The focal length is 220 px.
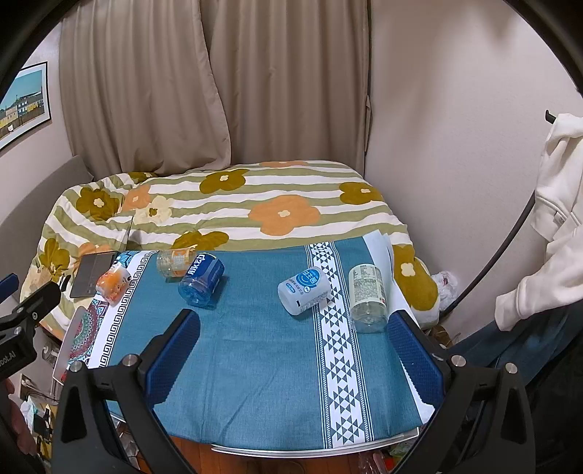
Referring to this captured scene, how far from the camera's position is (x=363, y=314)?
0.33 m

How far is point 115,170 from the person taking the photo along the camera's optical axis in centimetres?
119.7

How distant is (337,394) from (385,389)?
0.07 meters

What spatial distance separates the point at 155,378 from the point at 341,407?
0.952ft

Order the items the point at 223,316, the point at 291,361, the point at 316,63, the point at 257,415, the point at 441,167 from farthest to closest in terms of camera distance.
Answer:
the point at 316,63 → the point at 441,167 → the point at 223,316 → the point at 291,361 → the point at 257,415

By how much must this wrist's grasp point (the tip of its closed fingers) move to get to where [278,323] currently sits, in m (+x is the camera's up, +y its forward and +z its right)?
(-0.090, 0.237, -0.024)

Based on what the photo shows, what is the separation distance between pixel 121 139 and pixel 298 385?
5.626 feet

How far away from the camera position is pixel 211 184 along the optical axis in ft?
3.63

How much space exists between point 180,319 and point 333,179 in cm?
116.1

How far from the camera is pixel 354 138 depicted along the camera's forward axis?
1341 millimetres

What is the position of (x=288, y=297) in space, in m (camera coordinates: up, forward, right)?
(-0.076, 0.348, -0.006)

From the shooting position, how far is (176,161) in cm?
130.4

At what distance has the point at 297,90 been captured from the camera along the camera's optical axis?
3.735ft

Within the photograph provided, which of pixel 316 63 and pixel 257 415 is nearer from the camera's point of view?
pixel 257 415

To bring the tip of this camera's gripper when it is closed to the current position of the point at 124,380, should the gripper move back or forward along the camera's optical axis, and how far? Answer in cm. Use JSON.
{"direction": "back", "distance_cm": 7.9}

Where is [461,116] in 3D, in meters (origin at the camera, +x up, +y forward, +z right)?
(0.462, 0.509, 0.593)

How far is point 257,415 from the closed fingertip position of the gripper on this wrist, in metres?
0.23

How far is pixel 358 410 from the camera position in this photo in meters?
0.25

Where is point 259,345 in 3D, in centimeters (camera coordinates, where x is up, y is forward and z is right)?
(-15.5, 33.6, -5.1)

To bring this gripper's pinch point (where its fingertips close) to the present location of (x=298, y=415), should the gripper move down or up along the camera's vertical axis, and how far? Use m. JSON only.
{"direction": "down", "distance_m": 0.195}

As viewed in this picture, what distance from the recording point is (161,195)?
107.3cm

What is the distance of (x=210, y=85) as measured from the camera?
3.065ft

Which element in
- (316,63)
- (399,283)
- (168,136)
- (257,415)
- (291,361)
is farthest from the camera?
(168,136)

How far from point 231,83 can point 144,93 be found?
591mm

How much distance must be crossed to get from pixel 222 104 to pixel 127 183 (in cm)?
84.1

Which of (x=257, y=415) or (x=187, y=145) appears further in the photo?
(x=187, y=145)

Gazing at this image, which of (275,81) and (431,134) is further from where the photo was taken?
(275,81)
